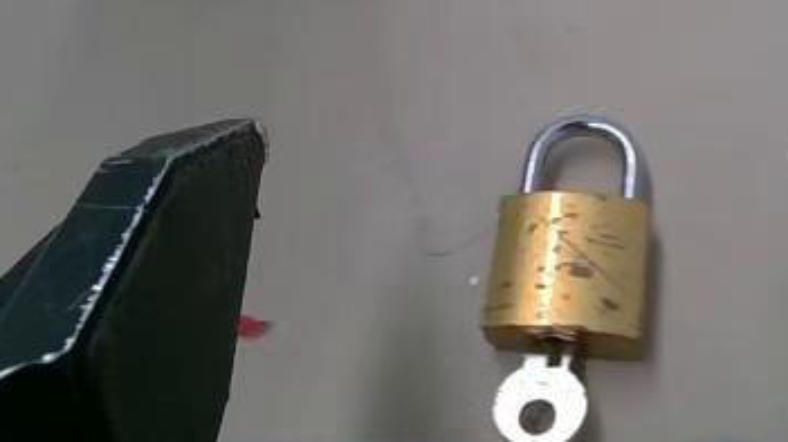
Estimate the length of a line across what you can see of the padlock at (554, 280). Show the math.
Real size: about 2.1 cm
Edges: (489, 278), (644, 285)
Size in pixels = sqrt((644 - 489)^2 + (285 - 278)^2) = 155 px
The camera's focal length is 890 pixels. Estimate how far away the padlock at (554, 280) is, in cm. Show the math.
Depth = focal length * real size / size in pixels = 890 * 2.1 / 155 = 12.1 cm
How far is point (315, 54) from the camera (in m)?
0.158
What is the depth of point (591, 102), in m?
0.144
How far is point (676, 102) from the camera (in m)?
0.142
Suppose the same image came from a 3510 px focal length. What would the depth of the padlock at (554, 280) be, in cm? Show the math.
Depth = focal length * real size / size in pixels = 3510 * 2.1 / 155 = 47.6 cm
